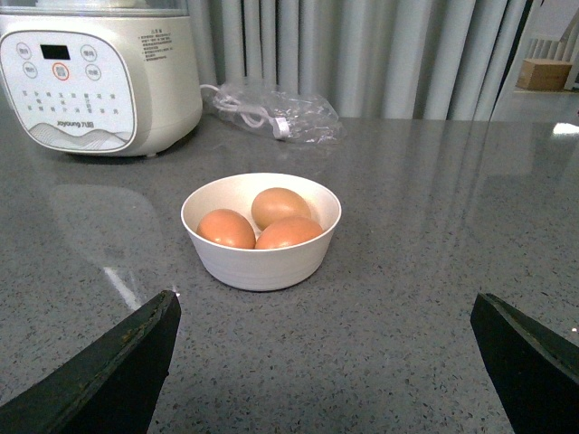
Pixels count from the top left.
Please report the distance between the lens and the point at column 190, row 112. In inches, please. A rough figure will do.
Roughly 19 inches from the viewpoint.

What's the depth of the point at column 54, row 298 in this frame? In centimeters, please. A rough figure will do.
Close to 25 centimeters.

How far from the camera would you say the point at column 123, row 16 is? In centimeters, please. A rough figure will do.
The camera is 37 centimeters from the point at column 123, row 16.

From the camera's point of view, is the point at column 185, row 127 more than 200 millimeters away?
yes

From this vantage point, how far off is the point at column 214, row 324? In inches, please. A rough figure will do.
Close to 9 inches.

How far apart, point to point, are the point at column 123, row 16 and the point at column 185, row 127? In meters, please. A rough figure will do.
Looks like 0.15 meters.

